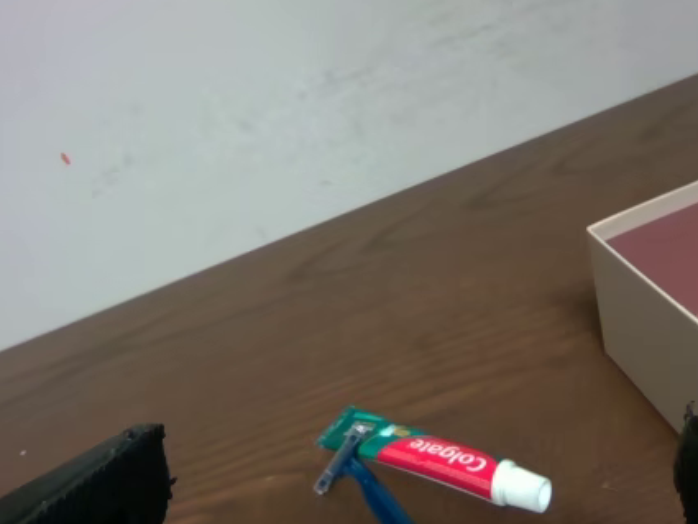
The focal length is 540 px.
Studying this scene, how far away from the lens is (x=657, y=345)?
23.4 centimetres

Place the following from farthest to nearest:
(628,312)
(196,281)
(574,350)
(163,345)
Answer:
(196,281)
(163,345)
(574,350)
(628,312)

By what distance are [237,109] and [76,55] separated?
15.2 centimetres

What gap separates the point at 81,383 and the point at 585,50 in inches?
24.97

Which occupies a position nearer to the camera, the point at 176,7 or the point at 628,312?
the point at 628,312

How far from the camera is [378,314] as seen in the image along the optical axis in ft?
1.43

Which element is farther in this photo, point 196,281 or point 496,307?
point 196,281

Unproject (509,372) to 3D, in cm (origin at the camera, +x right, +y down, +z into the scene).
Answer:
(10.3, 7.0, 33.1)

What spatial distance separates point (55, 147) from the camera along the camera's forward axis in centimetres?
56.9

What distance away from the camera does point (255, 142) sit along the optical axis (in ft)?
1.94

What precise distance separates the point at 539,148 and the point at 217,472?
46.6 centimetres

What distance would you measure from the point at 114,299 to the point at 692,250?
1.943ft

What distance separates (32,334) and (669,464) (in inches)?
26.00

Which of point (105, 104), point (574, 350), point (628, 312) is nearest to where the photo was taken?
point (628, 312)

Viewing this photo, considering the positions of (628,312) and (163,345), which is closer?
(628,312)

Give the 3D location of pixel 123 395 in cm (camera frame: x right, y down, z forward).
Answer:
(-18.9, 11.3, 47.7)

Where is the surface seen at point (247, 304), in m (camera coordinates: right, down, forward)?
(-0.097, 0.041, 0.533)

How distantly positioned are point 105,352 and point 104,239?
0.13 metres

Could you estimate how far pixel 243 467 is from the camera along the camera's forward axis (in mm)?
351

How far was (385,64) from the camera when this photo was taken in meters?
0.57

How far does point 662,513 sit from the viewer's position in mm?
225

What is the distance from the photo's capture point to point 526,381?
319 millimetres

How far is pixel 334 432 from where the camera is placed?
1.099 ft
